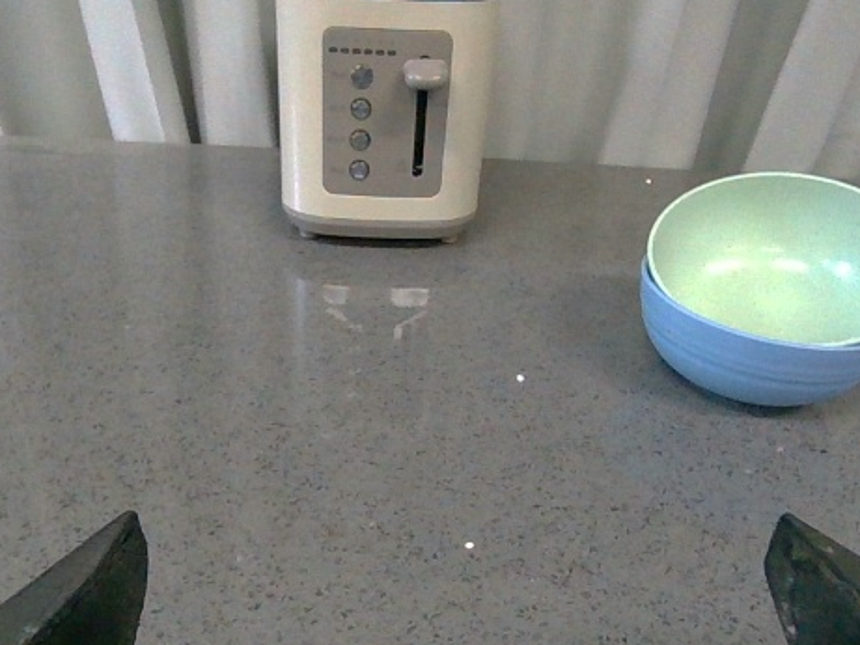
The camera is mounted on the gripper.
The horizontal offset in the image from the tool tip to the green bowl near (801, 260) is 23.3 cm to the right.
The approach depth from the fingertips to the green bowl is about 32.4 cm.
